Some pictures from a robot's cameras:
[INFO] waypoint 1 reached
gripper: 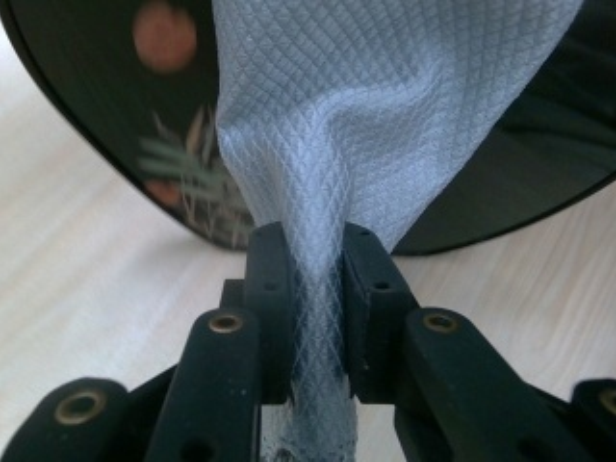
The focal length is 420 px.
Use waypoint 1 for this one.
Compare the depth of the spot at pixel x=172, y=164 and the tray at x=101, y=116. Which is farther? I'd go with the spot at pixel x=172, y=164.
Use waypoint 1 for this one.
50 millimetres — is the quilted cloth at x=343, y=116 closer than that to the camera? No
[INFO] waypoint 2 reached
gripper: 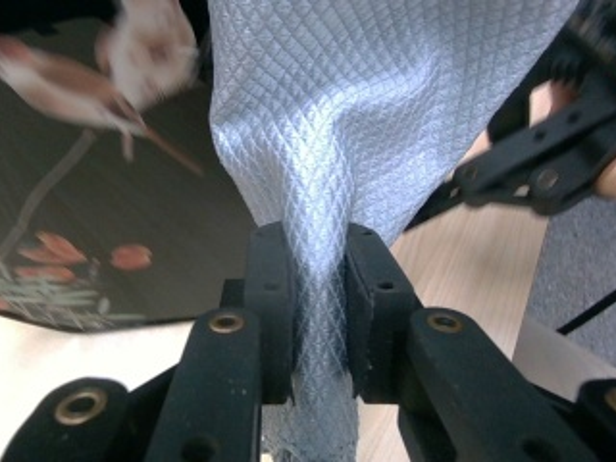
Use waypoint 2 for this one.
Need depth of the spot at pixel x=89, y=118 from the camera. The depth is 103 millimetres.
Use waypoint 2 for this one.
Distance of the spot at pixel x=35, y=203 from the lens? I'd estimate 126 millimetres.
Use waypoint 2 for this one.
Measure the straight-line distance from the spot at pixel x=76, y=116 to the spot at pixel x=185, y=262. 85 millimetres or so.
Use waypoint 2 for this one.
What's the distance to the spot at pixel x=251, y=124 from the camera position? Roughly 86 millimetres.
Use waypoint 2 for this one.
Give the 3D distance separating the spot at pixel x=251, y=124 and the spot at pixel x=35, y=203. They're about 86 millimetres apart.
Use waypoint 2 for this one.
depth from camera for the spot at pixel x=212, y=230 159 millimetres or so.
